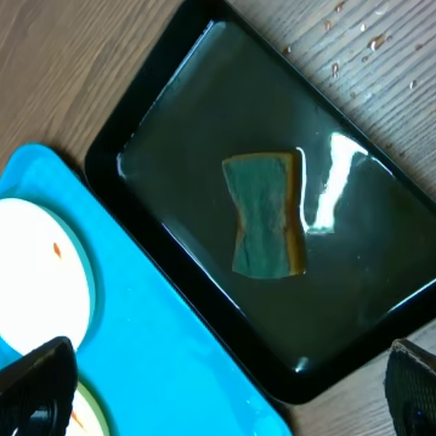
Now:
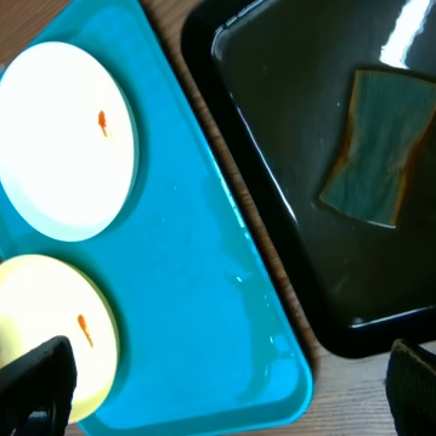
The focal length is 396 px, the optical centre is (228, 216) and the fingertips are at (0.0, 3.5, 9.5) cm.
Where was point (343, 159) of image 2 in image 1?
[239, 233]
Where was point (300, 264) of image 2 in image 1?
[240, 327]
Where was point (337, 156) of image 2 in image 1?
[235, 231]
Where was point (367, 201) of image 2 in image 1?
[265, 261]
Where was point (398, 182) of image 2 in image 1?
[285, 238]
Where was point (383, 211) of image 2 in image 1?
[280, 266]
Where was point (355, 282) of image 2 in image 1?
[289, 329]
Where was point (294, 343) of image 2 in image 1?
[264, 401]
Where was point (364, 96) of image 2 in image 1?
[233, 179]
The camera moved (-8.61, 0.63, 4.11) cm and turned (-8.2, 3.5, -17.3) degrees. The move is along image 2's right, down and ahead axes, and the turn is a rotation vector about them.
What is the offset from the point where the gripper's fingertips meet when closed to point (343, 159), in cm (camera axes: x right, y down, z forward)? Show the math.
Match in image 1: (239, 233)
Lens distortion: small
With the camera's turn undone = (239, 233) rotated by (8.2, -3.5, 17.3) degrees = (218, 176)
Disparity in x = 218 - 343 = -125 px
Pixels from centre = 218 - 228 = -10 px
Depth = (focal length * move right - pixels from centre * move ahead) / disparity = (396 * (-8.61) - (-10) * 4.11) / (-125) = (-3409.56 - (-41.1)) / (-125) = -3368.46 / (-125) = 26.9 cm
Right of the camera = (x - centre x) * depth / focal length = (343 - 228) * 26.9 / 396 = 7.8 cm
Down from the camera = (y - centre y) * depth / focal length = (159 - 216) * 26.9 / 396 = -3.9 cm
From the fingertips = (right, down, depth) - fingertips = (7.8, -3.9, 26.9) - (0.0, 3.5, 9.5) = (7.8, -7.4, 17.4) cm
Between the fingers? no
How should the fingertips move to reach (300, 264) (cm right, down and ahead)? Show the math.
Match in image 1: (240, 327)
Lens distortion: small
With the camera's turn undone = (240, 327) rotated by (8.2, -3.5, 17.3) degrees = (192, 264)
Disparity in x = 192 - 300 = -108 px
Pixels from centre = 192 - 228 = -36 px
Depth = (focal length * move right - pixels from centre * move ahead) / disparity = (396 * (-8.61) - (-36) * 4.11) / (-108) = (-3409.56 - (-147.96)) / (-108) = -3261.6 / (-108) = 30.2 cm
Right of the camera = (x - centre x) * depth / focal length = (300 - 228) * 30.2 / 396 = 5.5 cm
Down from the camera = (y - centre y) * depth / focal length = (264 - 216) * 30.2 / 396 = 3.7 cm
From the fingertips = (right, down, depth) - fingertips = (5.5, 3.7, 30.2) - (0.0, 3.5, 9.5) = (5.5, 0.2, 20.7) cm
Between the fingers? no
